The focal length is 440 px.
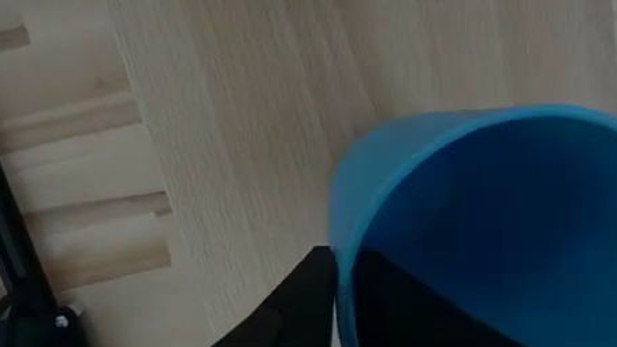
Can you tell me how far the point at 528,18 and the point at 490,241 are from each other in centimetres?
9.1

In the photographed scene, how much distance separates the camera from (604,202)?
11.2 cm

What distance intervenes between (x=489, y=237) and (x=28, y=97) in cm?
32.3

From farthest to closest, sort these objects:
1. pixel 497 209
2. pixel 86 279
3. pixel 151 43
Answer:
pixel 86 279
pixel 151 43
pixel 497 209

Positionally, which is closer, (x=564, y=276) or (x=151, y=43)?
(x=564, y=276)

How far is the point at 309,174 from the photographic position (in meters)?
0.185

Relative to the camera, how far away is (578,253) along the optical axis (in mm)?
122

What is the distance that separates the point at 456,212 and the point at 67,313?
1.009ft

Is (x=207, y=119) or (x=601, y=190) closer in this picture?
(x=601, y=190)

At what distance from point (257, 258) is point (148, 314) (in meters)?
0.211

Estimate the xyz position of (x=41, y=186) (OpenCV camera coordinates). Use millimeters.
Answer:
(-202, 10, 332)

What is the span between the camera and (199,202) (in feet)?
0.612

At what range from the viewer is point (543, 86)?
0.595ft

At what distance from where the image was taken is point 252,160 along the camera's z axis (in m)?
0.183

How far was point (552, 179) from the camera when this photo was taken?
0.126 meters

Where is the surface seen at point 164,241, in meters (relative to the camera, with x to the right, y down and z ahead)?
(-0.112, 0.053, 0.342)

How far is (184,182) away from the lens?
0.185 metres

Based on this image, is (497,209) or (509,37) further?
(509,37)

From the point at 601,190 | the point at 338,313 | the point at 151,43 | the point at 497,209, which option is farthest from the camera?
the point at 151,43

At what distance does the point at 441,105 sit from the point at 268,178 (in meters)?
0.076

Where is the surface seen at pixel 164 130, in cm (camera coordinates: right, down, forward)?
(-5.8, -1.7, 18.1)

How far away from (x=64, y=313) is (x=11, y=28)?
0.210 metres

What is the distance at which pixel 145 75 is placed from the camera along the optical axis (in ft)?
0.579
